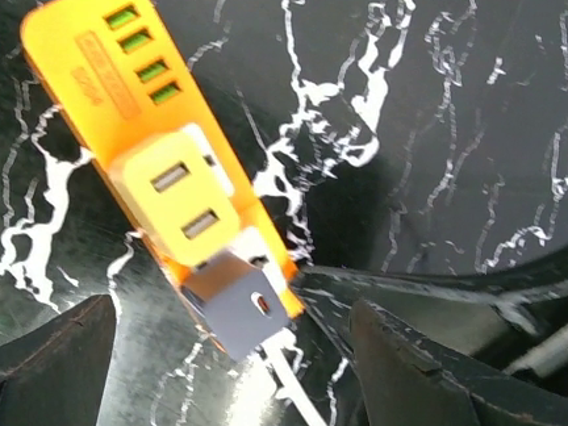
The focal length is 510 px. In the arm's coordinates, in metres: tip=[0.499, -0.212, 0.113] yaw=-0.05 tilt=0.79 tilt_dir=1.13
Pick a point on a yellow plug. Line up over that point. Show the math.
Yellow plug: pixel (163, 178)
Going straight down, the gripper lands at: (176, 273)
Offset right in the image ~ -0.015 m
Offset up in the image ~ 0.038 m
Image right, in the arm's axes = (cos(yaw), sin(yaw)) = (cos(-0.05), sin(-0.05)) = (0.999, -0.050)
Image up, in the arm's axes = (-sin(yaw), cos(yaw)) = (0.050, 0.999)
Move = offset right * image right + offset up * image up = -0.015 * (0.999, -0.050) + 0.038 * (0.050, 0.999) = (-0.013, 0.039) m
Goal = tip + move = (0.499, -0.212) + (-0.013, 0.039) = (0.486, -0.173) m
Distance to move = sqrt((-0.013)**2 + 0.039**2) = 0.041 m
Lined up already (within 0.02 m)? 0.041 >= 0.02, so no
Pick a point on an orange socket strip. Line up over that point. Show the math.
Orange socket strip: pixel (108, 62)
Going straight down, the gripper lands at: (176, 273)
Offset right in the image ~ -0.026 m
Offset up in the image ~ 0.081 m
Image right, in the arm's axes = (cos(yaw), sin(yaw)) = (cos(-0.05), sin(-0.05)) = (0.999, -0.050)
Image up, in the arm's axes = (-sin(yaw), cos(yaw)) = (0.050, 0.999)
Move = offset right * image right + offset up * image up = -0.026 * (0.999, -0.050) + 0.081 * (0.050, 0.999) = (-0.022, 0.082) m
Goal = tip + move = (0.499, -0.212) + (-0.022, 0.082) = (0.477, -0.130) m
Distance to move = sqrt((-0.022)**2 + 0.082**2) = 0.085 m
Lined up already (within 0.02 m)? 0.085 >= 0.02, so no
